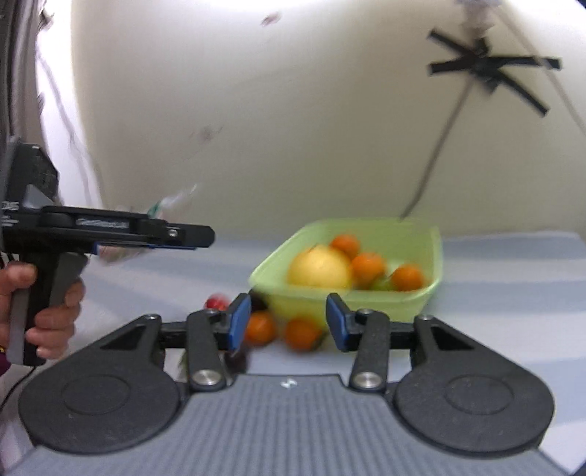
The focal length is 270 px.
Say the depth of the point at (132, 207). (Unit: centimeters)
Roughly 73.5 cm from the viewpoint.
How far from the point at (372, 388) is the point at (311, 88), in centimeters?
43.1 cm
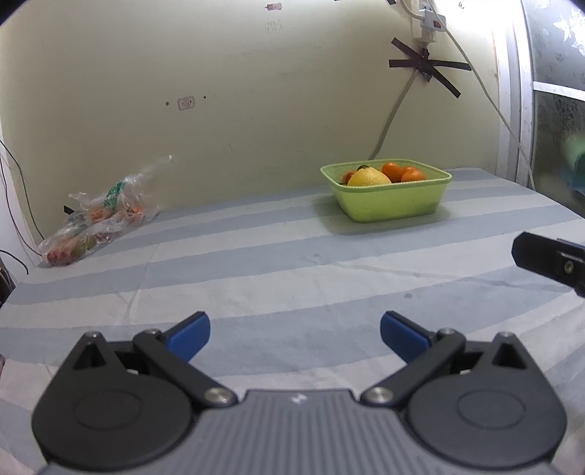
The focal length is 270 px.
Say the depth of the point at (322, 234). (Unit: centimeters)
Roughly 35.3 cm from the viewpoint.
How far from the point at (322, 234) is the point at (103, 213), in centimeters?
44.8 cm
